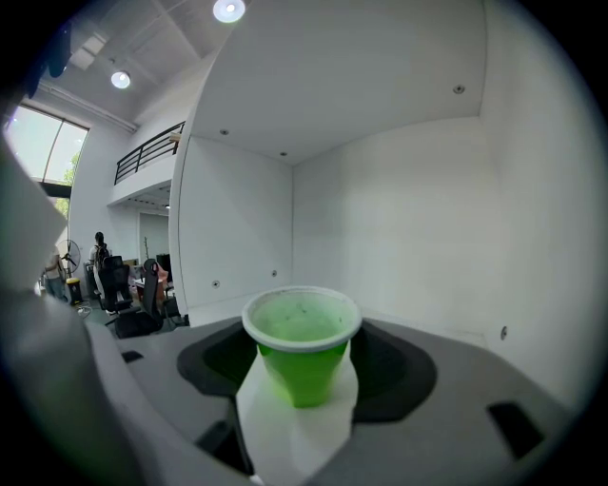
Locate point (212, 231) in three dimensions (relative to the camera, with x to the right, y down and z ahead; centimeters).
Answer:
(-16.2, -2.0, 23.0)

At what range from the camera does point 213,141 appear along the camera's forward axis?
209 millimetres

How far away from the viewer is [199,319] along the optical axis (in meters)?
0.175

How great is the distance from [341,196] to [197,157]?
27.0 centimetres

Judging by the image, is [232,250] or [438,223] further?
[232,250]

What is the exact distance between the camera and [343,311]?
0.099m

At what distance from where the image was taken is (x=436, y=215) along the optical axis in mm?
150

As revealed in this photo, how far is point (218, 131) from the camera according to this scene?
191mm

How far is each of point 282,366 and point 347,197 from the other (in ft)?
0.832

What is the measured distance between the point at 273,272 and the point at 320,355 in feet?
0.879

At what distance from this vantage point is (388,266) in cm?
20.2

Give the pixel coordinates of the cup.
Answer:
(303, 342)

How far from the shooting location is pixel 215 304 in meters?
0.225

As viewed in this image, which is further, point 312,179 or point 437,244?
point 312,179

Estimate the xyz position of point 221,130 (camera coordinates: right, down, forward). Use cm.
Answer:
(-14.2, -19.3, 19.0)

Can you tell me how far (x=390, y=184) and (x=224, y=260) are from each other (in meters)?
0.311

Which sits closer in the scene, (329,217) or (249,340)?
(249,340)

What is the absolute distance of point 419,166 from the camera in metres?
0.158
